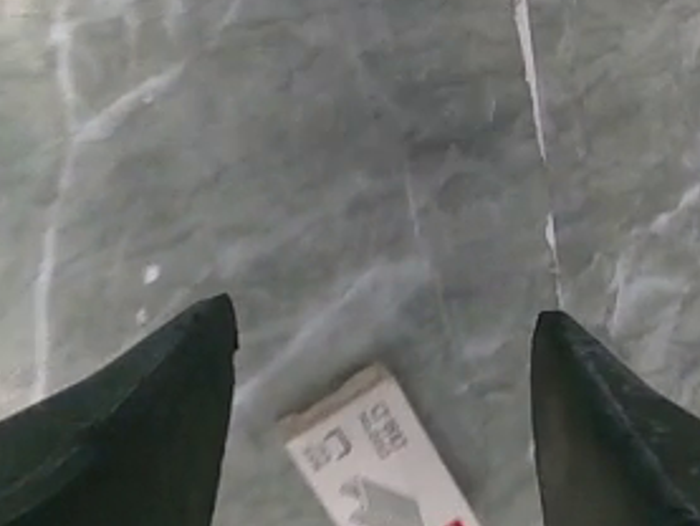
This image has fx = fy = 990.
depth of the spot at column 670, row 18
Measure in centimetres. 24.9
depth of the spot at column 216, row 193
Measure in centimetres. 23.6
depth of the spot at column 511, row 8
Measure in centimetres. 24.0
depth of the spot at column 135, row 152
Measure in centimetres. 23.0
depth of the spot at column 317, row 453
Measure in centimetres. 24.1
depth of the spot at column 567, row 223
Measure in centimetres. 25.6
